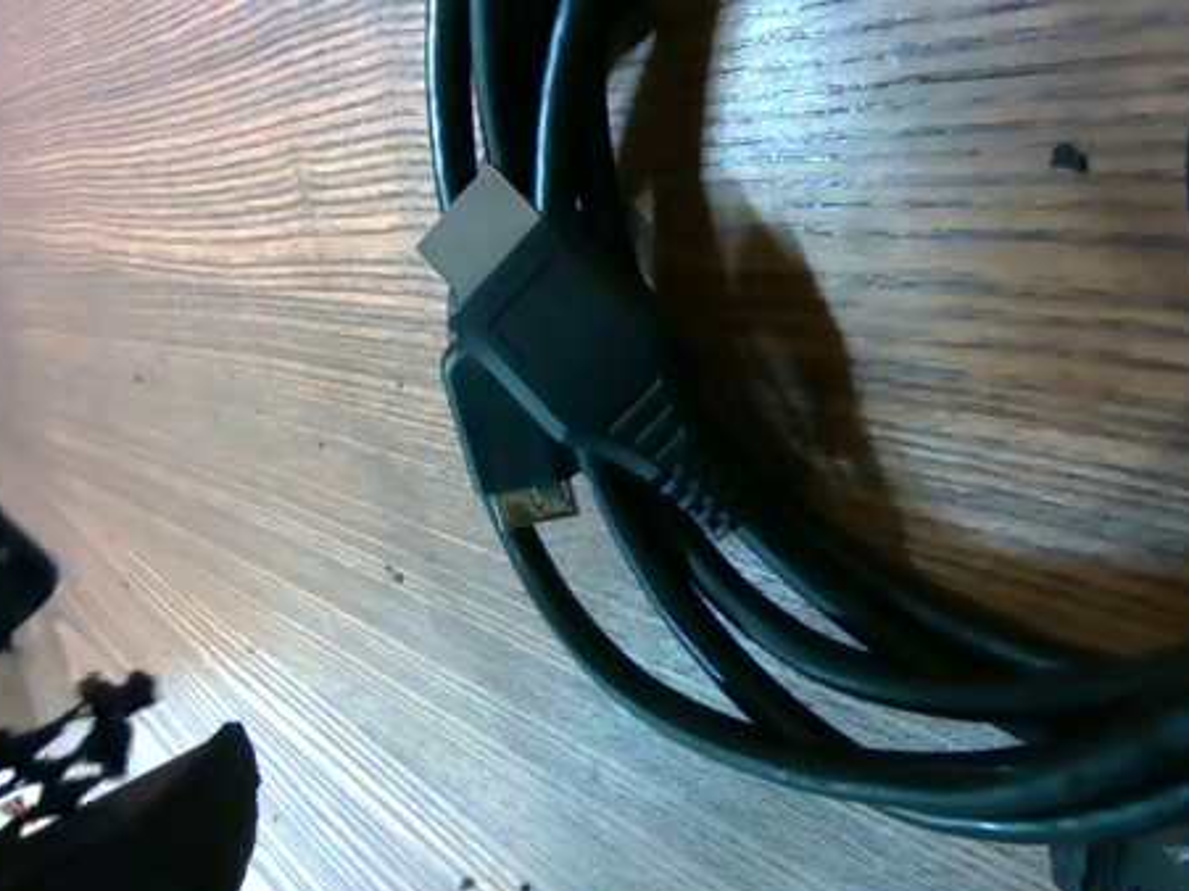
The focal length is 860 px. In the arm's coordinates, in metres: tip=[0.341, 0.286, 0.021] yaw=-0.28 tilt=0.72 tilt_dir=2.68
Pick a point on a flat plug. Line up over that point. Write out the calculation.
Flat plug: pixel (549, 357)
Going straight down, the gripper lands at: (758, 719)
Offset right in the picture: about -0.025 m
Offset up in the picture: about 0.044 m
Picture right, in the arm's axes = (cos(yaw), sin(yaw)) = (cos(-0.28), sin(-0.28)) = (0.961, -0.276)
Picture up, in the arm's axes = (-sin(yaw), cos(yaw)) = (0.276, 0.961)
Move = offset right * picture right + offset up * picture up = -0.025 * (0.961, -0.276) + 0.044 * (0.276, 0.961) = (-0.012, 0.049) m
New position = tip + move = (0.341, 0.286) + (-0.012, 0.049) = (0.329, 0.335) m
Length of the move = sqrt((-0.012)^2 + 0.049^2) = 0.050 m
Lined up before moving (within 0.02 m)? 0.050 >= 0.02, so no
